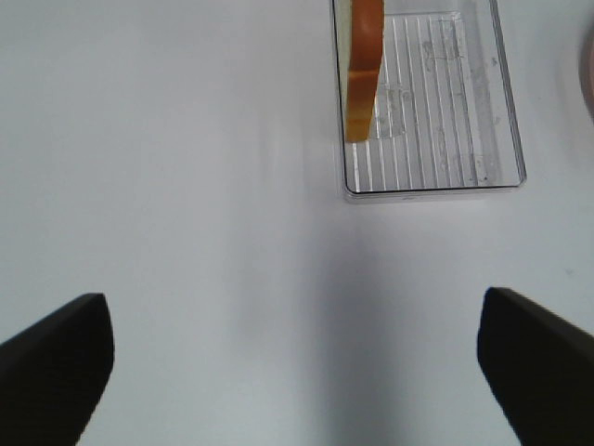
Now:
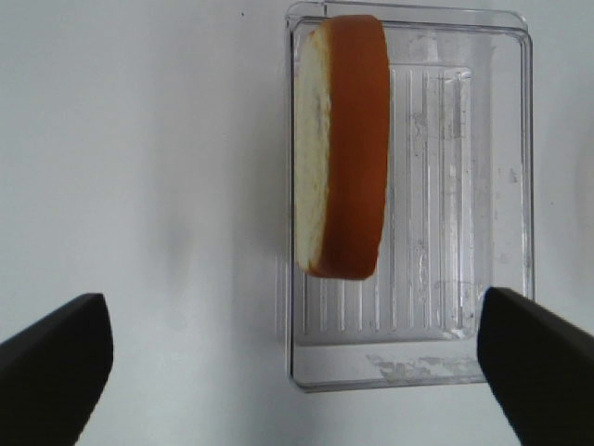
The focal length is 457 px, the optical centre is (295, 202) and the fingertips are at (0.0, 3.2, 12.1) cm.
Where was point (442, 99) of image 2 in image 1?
[442, 33]
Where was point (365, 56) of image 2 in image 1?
out of view
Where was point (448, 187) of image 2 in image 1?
[455, 90]
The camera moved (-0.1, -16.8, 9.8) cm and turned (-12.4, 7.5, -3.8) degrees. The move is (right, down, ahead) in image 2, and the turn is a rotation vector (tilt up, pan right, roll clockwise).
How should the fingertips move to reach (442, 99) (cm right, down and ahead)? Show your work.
Same point in image 1: (442, 33)
Lens distortion: small
Corrected for the turn = (442, 33) rotated by (12.4, -7.5, 3.8) degrees = (405, -73)
Shift in y = -73 − 99 = -172 px
Pixels from centre = -73 − 202 = -275 px
Depth = (focal length × move down − pixels from centre × move ahead) ÷ shift = (457 × (-16.8) − (-275) × 9.8) ÷ (-172) = (-7677.6 − (-2695)) ÷ (-172) = -4982.6 ÷ (-172) = 29.0 cm
Right of the camera = (x − centre x) × depth ÷ focal length = (442 − 295) × 29.0 ÷ 457 = 9.3 cm
Down from the camera = (y − centre y) × depth ÷ focal length = (99 − 202) × 29.0 ÷ 457 = -6.5 cm
From the fingertips = (right, down, depth) − fingertips = (9.3, -6.5, 29.0) − (0.0, 3.2, 12.1) = (9.3, -9.7, 16.9) cm
Is that point where the fingertips would close? no
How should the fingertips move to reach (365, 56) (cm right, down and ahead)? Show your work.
Same point in image 1: out of view, so can't triangulate
Estimated depth ≈ 15.0 cm
Right of the camera = (x − centre x) × depth ÷ focal length = (365 − 295) × 15.0 ÷ 457 = 2.3 cm
Down from the camera = (y − centre y) × depth ÷ focal length = (56 − 202) × 15.0 ÷ 457 = -4.8 cm
From the fingertips = (right, down, depth) − fingertips = (2.3, -4.8, 15.0) − (0.0, 3.2, 12.1) = (2.3, -8.0, 2.9) cm
Is that point where the fingertips would close? no
